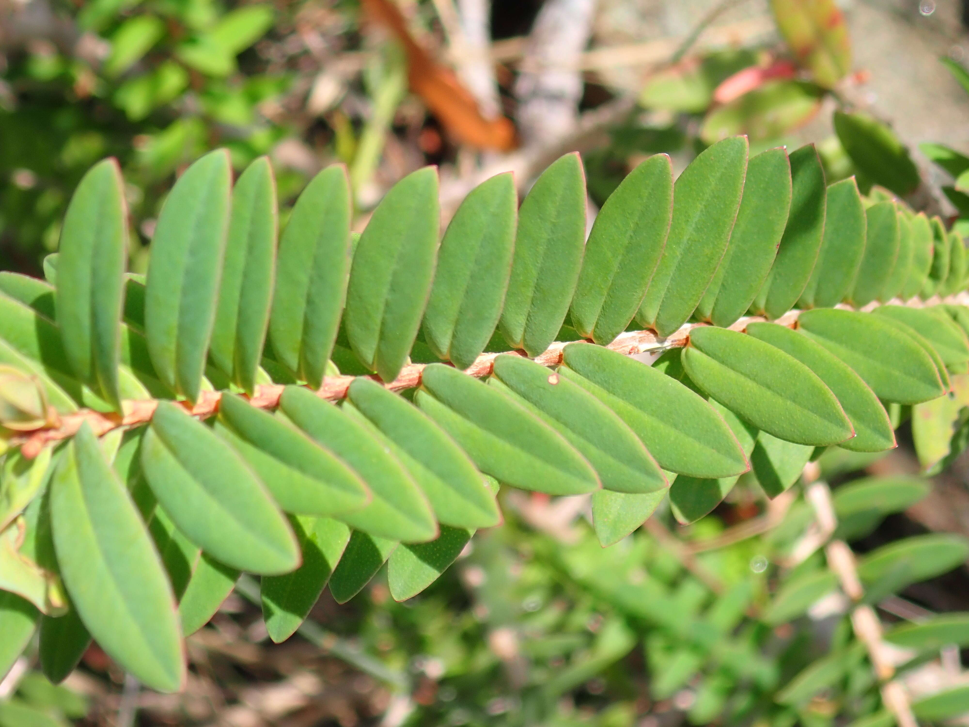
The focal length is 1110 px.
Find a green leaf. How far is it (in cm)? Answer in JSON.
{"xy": [114, 567], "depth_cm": 11.0}
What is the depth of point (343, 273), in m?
0.125
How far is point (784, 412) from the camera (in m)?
0.130
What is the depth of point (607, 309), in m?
0.138
